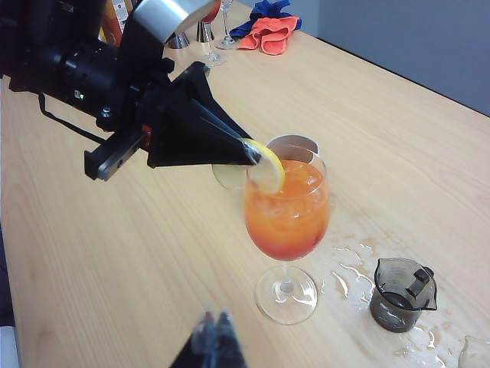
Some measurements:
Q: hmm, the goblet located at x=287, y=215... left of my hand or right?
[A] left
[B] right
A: B
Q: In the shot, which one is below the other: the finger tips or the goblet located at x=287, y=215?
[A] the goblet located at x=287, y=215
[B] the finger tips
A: B
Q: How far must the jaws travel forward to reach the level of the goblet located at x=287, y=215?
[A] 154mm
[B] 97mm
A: A
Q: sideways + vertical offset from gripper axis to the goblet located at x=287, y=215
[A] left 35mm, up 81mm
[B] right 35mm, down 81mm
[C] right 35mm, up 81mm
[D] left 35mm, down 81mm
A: B
